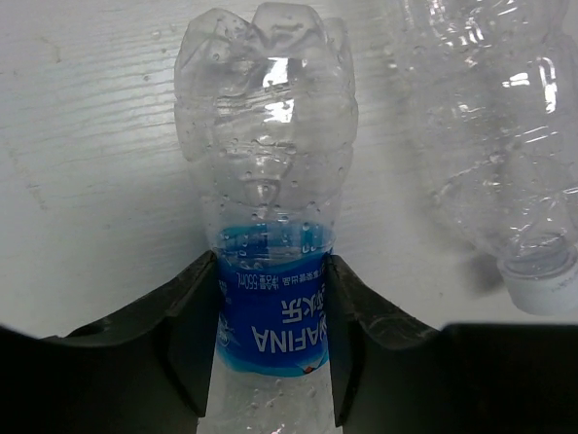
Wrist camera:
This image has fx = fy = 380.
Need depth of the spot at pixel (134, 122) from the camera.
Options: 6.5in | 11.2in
6.5in

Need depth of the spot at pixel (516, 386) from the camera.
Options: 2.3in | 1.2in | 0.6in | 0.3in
1.2in

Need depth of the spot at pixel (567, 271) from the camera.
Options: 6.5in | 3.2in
6.5in

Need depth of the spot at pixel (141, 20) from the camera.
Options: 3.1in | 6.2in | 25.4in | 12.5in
6.2in

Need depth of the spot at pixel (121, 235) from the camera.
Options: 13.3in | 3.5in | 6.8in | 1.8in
6.8in

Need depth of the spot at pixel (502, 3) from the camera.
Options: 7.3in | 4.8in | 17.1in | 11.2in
7.3in

